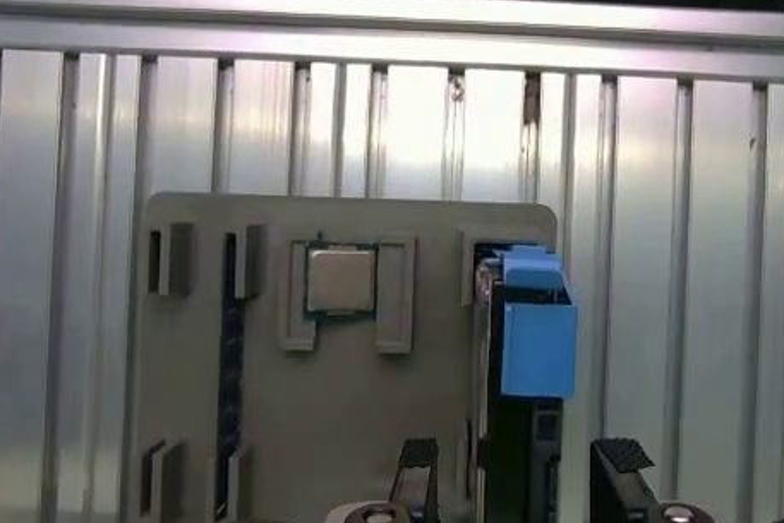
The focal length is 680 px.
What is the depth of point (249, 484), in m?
0.33
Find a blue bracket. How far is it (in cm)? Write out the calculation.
Location: (541, 328)
Endpoints: (504, 322), (578, 321)
Size in pixels = √((578 − 504)² + (322 − 321)²) = 74 px
True size ≈ 2.1 cm
Distance = focal length × true size ÷ size in pixels = 680 × 2.1 ÷ 74 = 19.3 cm
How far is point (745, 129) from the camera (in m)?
0.36
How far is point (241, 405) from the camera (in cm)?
33.9
